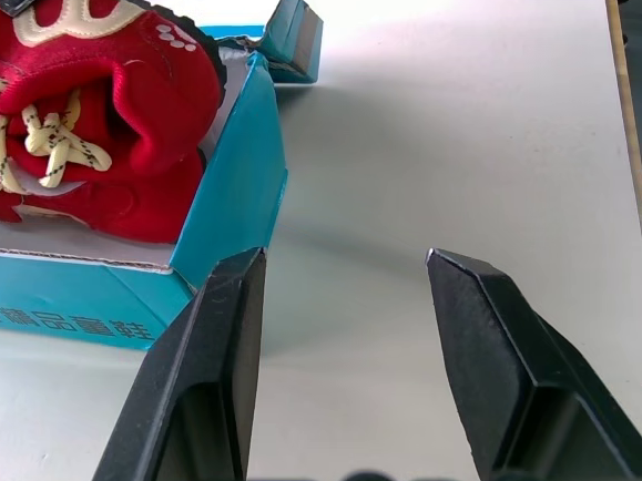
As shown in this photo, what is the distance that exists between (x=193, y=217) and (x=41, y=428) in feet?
0.39

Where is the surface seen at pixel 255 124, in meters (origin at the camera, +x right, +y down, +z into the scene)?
(-0.029, -0.052, 0.196)

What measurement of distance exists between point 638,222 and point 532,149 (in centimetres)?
6.2

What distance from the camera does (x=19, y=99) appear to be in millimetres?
147

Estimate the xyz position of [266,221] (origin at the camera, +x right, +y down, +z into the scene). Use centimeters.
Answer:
(-2.7, -1.0, 21.7)

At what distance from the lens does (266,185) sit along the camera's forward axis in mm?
215

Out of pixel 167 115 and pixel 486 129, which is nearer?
pixel 167 115

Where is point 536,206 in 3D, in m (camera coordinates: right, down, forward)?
(0.106, -0.017, 0.218)

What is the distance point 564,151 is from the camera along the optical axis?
0.24 m

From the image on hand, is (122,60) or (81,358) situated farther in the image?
(81,358)

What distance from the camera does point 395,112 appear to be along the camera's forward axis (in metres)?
0.27

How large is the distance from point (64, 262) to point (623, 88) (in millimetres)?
308

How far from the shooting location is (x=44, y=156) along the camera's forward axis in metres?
0.16

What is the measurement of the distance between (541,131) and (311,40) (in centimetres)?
14.7

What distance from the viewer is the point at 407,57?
298 mm

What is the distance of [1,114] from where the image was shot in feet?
0.50

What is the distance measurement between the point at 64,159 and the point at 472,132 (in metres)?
0.20

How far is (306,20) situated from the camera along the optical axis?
26.7 cm

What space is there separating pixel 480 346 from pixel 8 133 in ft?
0.57

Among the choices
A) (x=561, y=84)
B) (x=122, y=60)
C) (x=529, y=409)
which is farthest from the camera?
(x=561, y=84)

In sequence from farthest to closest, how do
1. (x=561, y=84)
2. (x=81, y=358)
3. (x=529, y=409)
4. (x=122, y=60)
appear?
(x=561, y=84)
(x=81, y=358)
(x=122, y=60)
(x=529, y=409)

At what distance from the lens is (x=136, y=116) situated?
0.14 meters
